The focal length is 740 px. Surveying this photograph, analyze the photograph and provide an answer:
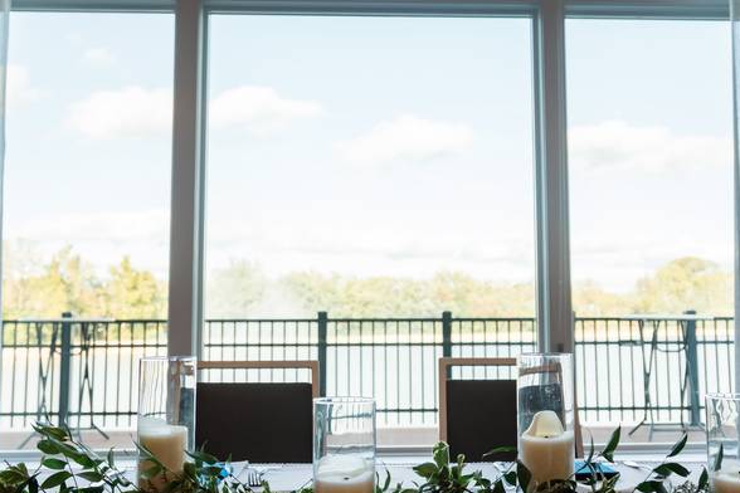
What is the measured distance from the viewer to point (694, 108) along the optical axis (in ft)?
10.5

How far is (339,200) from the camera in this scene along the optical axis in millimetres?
3416

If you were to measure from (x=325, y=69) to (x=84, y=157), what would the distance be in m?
1.10

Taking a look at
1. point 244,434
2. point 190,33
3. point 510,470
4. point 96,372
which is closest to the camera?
point 510,470

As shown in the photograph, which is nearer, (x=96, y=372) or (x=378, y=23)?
(x=378, y=23)

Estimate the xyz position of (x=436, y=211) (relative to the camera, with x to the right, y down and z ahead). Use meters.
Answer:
(0.31, -0.16, 3.43)

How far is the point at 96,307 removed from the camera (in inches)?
125

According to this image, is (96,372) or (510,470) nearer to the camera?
(510,470)

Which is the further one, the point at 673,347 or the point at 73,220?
the point at 673,347

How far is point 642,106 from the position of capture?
126 inches

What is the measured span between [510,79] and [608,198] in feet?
2.21

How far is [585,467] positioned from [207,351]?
84.9 inches

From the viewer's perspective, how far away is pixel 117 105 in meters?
3.19

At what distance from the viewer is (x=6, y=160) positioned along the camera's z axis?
10.2ft

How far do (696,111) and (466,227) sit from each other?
1130 millimetres

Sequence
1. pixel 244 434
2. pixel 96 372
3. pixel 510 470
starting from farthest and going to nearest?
pixel 96 372 → pixel 244 434 → pixel 510 470

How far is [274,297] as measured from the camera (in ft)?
10.9

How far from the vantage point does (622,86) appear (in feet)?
10.5

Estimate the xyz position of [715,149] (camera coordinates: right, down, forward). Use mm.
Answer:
(1520, -429, 3197)

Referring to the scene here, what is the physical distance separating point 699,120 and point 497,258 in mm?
1071

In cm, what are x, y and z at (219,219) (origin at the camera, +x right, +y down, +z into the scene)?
(-64, -12, 319)

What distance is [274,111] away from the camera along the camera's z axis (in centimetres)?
331

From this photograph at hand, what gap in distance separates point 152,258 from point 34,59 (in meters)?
0.98
